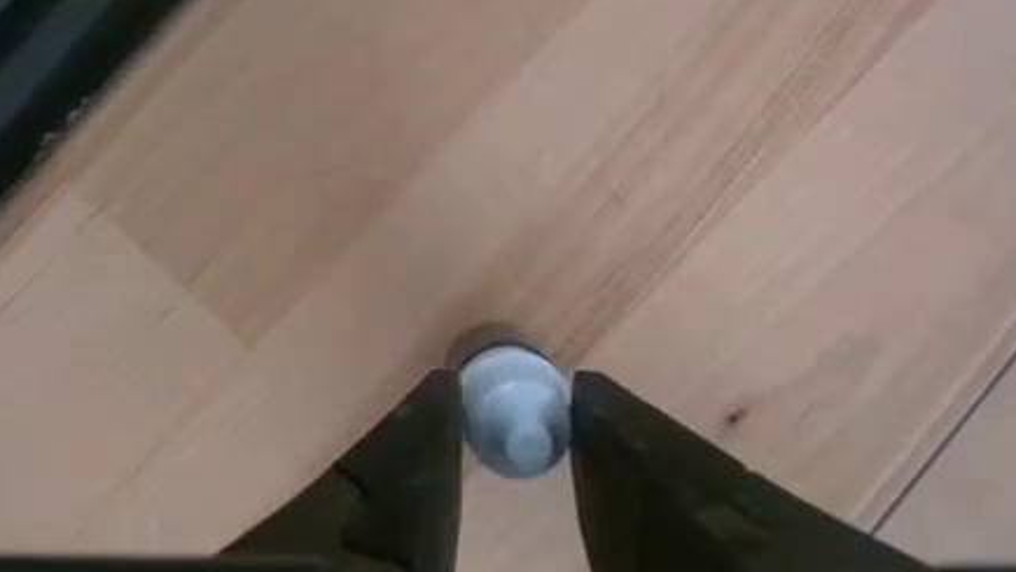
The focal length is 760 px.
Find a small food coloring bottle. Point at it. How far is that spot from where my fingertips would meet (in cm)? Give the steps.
Where the fingertips would meet: pixel (520, 432), depth: about 10.9 cm
Small food coloring bottle: pixel (512, 407), depth: about 10.7 cm
Forward = object depth - fingertip depth = 10.7 - 10.9 = -0.2 cm
Right of the fingertips: about -0.1 cm
Down from the fingertips: about -0.4 cm
Total distance = sqrt(forward^2 + right^2 + down^2) = sqrt((-0.2)^2 + (-0.1)^2 + (-0.4)^2) = 0.5 cm
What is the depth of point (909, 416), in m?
0.14
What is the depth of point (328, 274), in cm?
13.4
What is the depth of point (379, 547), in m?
0.06
